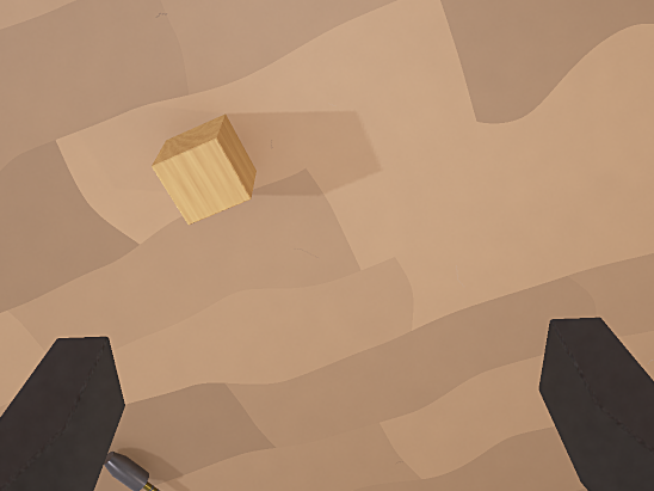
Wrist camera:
- gap between jaw tips and the cube?
- Approximately 10.2 centimeters.
- How much do the fingers need to go left or right to get in line with the plug?
- 8.9 centimeters left.
- Is the target, the spot at 266,482, left or right of where the fingers are?
- Left.
- Where does the spot at 532,244 sit, left or right, with respect to the gripper?
- Right.
